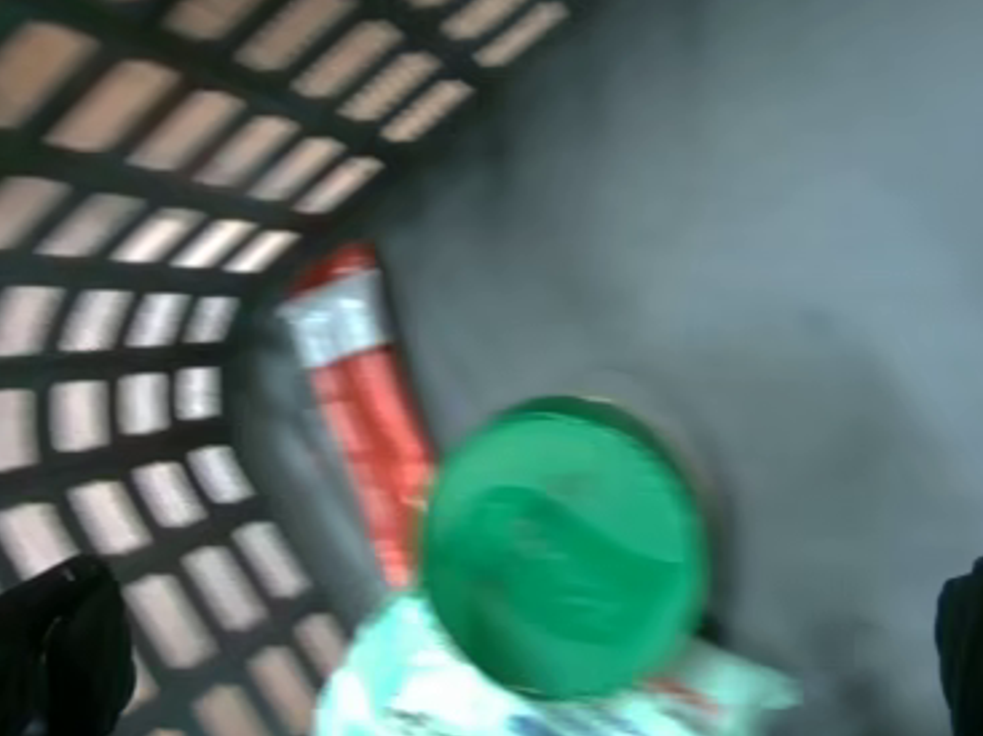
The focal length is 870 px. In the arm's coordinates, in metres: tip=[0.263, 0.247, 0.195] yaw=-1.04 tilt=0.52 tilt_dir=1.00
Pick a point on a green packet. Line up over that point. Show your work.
Green packet: pixel (413, 715)
Spot straight below the gripper: (655, 456)
Gap right in the image ≈ -0.071 m
Gap up in the image ≈ -0.081 m
Image right, in the arm's axes = (cos(yaw), sin(yaw)) = (cos(-1.04), sin(-1.04)) = (0.506, -0.862)
Image up, in the arm's axes = (-sin(yaw), cos(yaw)) = (0.862, 0.506)
Move = gap right × image right + gap up × image up = -0.071 × (0.506, -0.862) + (-0.081) × (0.862, 0.506) = (-0.106, 0.020) m
Goal = tip + move = (0.263, 0.247) + (-0.106, 0.020) = (0.157, 0.267) m
Distance to move = √((-0.106)² + 0.020²) = 0.108 m
Lined up before moving (within 0.02 m)? 0.108 ≥ 0.02, so no
